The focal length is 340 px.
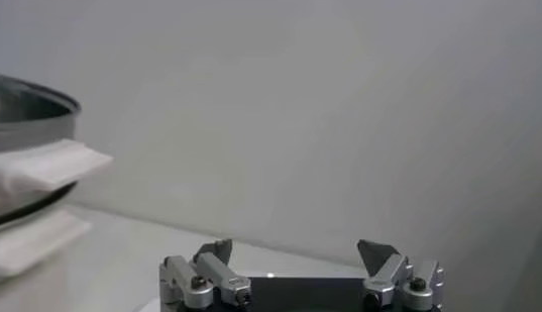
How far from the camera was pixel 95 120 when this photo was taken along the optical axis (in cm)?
56.5

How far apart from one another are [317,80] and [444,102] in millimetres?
165

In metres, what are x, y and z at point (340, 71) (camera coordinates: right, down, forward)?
(0.092, -0.111, 0.443)

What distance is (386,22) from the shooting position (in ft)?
1.36

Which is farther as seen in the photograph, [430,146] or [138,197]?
[138,197]

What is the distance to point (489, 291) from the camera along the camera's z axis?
488 mm

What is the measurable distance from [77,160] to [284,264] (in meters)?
0.36

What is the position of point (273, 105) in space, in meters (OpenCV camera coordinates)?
(0.003, -0.072, 0.485)

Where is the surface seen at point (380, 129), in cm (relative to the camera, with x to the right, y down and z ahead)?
(14.7, -3.5, 45.0)

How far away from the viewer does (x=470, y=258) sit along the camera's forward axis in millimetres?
480

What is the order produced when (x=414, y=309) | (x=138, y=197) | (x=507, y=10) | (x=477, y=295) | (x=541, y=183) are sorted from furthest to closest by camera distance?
(x=138, y=197), (x=477, y=295), (x=541, y=183), (x=507, y=10), (x=414, y=309)

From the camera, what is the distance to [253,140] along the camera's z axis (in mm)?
507

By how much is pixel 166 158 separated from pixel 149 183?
59mm

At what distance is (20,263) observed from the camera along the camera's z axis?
0.641ft

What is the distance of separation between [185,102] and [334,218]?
291 millimetres

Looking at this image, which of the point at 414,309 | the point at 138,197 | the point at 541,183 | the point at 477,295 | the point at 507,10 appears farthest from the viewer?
the point at 138,197

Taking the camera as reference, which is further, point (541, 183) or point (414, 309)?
point (541, 183)

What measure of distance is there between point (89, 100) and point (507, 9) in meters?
0.60

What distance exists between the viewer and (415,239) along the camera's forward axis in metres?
0.49

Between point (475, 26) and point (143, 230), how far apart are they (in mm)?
510

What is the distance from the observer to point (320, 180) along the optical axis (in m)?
0.50

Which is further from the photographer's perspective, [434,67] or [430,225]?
[430,225]

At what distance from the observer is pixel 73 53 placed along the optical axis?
0.54 metres
